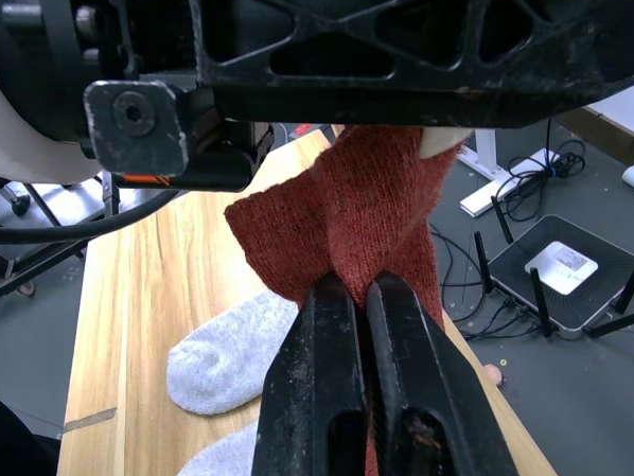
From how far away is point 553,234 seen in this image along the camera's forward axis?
3.101ft

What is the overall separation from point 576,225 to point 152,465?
994 millimetres

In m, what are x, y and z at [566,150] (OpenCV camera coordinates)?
(0.685, -0.241, 1.119)

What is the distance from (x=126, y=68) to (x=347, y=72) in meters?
0.037

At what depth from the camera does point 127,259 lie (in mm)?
423

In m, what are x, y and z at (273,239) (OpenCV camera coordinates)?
(-0.010, 0.000, 0.092)

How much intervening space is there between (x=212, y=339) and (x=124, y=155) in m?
0.260

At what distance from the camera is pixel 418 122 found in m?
0.070

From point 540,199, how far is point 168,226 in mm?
963

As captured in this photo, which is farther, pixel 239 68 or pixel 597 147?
pixel 597 147

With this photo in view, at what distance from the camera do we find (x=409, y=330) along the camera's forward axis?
68 millimetres

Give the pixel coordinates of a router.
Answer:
(562, 266)

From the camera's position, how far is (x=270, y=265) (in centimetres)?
9.4

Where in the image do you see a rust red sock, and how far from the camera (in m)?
(349, 218), 0.086 m

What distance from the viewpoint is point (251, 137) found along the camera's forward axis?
0.081 metres

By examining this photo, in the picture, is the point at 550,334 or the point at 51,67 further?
the point at 550,334

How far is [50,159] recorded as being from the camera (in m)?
0.090

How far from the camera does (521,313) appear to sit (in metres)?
0.891

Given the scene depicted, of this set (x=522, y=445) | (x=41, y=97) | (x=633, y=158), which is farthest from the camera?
(x=633, y=158)
